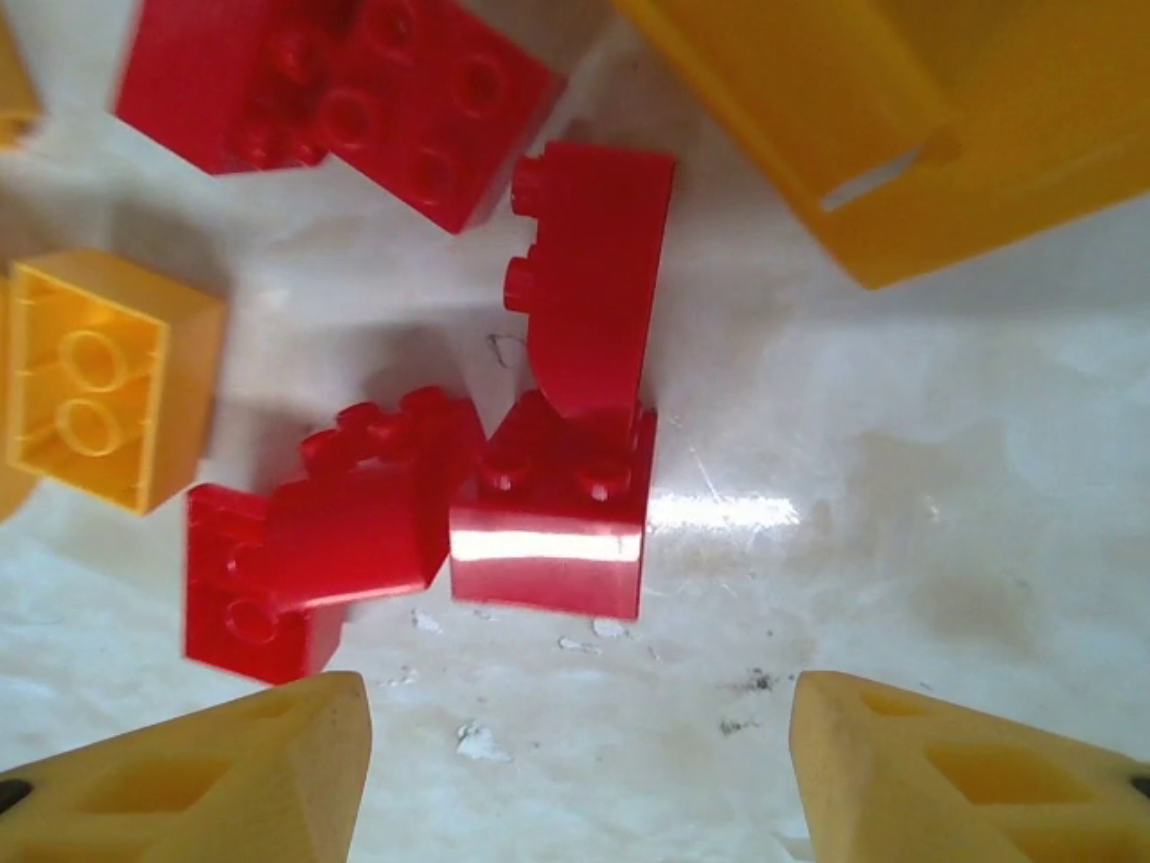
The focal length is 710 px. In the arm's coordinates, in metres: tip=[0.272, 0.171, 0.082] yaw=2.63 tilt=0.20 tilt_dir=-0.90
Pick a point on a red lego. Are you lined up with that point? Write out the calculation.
Red lego: at (548, 520)
Going straight down, the gripper lands at: (605, 603)
Error right in the picture ~ -0.009 m
Error up in the picture ~ 0.014 m
Picture right, in the arm's axes = (cos(yaw), sin(yaw)) = (cos(2.63), sin(2.63)) = (-0.872, 0.490)
Picture up, in the arm's axes = (-sin(yaw), cos(yaw)) = (-0.490, -0.872)
Move = error right * picture right + error up * picture up = -0.009 * (-0.872, 0.490) + 0.014 * (-0.490, -0.872) = (0.001, -0.017) m
Goal = tip + move = (0.272, 0.171) + (0.001, -0.017) = (0.273, 0.154) m
Length of the move = sqrt(0.001**2 + (-0.017)**2) = 0.017 m
Lined up (within 0.02 m)? 0.017 < 0.02, so yes
